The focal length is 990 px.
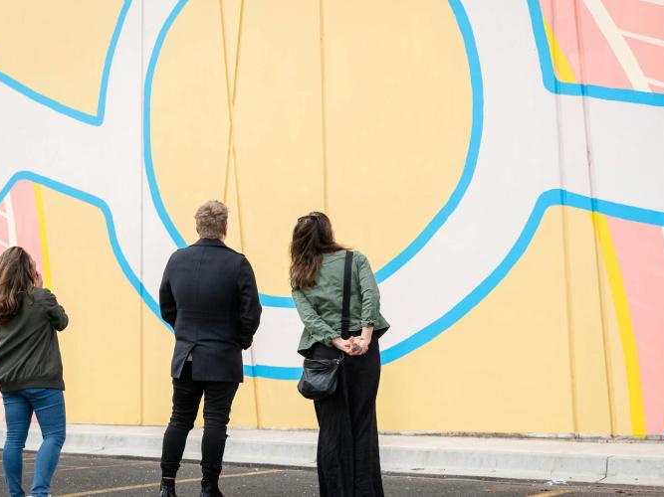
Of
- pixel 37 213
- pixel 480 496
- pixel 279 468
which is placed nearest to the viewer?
pixel 480 496

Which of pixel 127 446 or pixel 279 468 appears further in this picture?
pixel 127 446

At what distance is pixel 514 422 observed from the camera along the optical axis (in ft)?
31.3

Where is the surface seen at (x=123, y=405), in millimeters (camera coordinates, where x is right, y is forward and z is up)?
(-2542, 12186, -1916)

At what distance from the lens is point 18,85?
1339 cm

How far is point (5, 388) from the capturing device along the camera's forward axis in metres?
6.21

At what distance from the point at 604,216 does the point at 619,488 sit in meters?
2.96

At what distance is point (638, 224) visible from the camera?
9.03 meters

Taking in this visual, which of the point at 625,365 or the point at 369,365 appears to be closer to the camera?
the point at 369,365

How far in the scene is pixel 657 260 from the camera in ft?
29.3

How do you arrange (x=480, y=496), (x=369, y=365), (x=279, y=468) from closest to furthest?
(x=369, y=365) → (x=480, y=496) → (x=279, y=468)

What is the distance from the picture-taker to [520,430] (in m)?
9.49

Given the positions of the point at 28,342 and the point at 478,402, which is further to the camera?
the point at 478,402

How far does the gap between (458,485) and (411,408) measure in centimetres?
265

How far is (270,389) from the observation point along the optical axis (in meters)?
11.1

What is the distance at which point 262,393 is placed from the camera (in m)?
11.1

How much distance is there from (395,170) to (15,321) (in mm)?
5082

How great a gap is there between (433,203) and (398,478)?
3193mm

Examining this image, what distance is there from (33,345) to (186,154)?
5.86m

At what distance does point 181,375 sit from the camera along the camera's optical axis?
6.38m

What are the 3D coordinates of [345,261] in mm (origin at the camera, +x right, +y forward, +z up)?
(82, 5812, -79)

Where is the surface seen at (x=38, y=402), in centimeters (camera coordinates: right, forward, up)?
(-184, 625, -96)

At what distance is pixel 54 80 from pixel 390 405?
20.8ft
